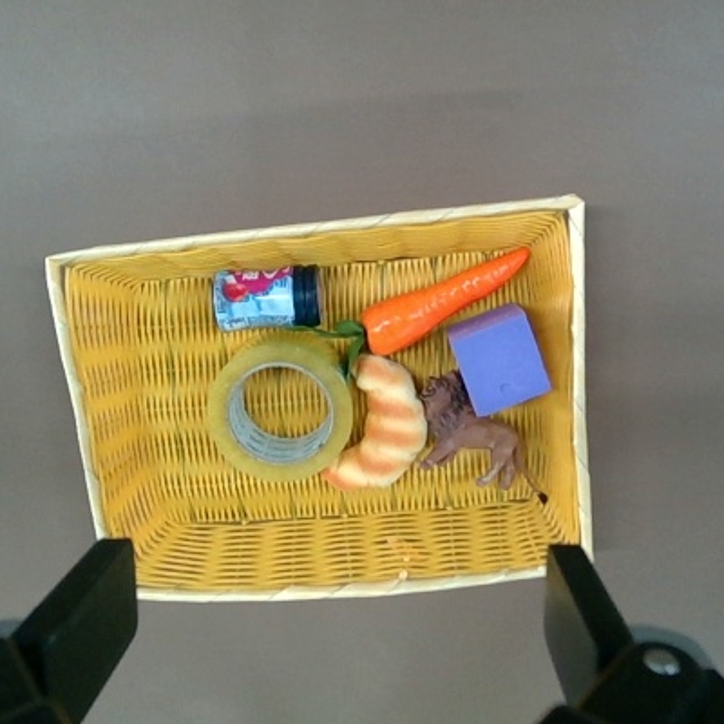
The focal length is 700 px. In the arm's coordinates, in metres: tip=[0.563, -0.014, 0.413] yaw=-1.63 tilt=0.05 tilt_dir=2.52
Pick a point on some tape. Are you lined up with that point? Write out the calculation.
Tape: pixel (283, 408)
Going straight down, the gripper lands at: (387, 306)
Error right in the image: about -0.090 m
Error up in the image: about -0.092 m
Image right, in the arm's axes = (cos(yaw), sin(yaw)) = (cos(-1.63), sin(-1.63)) = (-0.059, -0.998)
Image up, in the arm's axes = (-sin(yaw), cos(yaw)) = (0.998, -0.059)
Move = error right * image right + error up * image up = -0.090 * (-0.059, -0.998) + (-0.092) * (0.998, -0.059) = (-0.087, 0.095) m
New position = tip + move = (0.563, -0.014) + (-0.087, 0.095) = (0.476, 0.081) m
Length of the move = sqrt((-0.087)^2 + 0.095^2) = 0.129 m
Lined up (within 0.02 m)? 0.129 >= 0.02, so no
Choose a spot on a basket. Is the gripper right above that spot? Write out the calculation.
Basket: pixel (319, 580)
Going straight down, the gripper lands at: (387, 306)
Error right in the image: about -0.056 m
Error up in the image: about -0.216 m
Image right, in the arm's axes = (cos(yaw), sin(yaw)) = (cos(-1.63), sin(-1.63)) = (-0.059, -0.998)
Image up, in the arm's axes = (-sin(yaw), cos(yaw)) = (0.998, -0.059)
Move = error right * image right + error up * image up = -0.056 * (-0.059, -0.998) + (-0.216) * (0.998, -0.059) = (-0.212, 0.069) m
New position = tip + move = (0.563, -0.014) + (-0.212, 0.069) = (0.351, 0.055) m
Length of the move = sqrt((-0.212)^2 + 0.069^2) = 0.223 m
Lined up (within 0.02 m)? 0.223 >= 0.02, so no
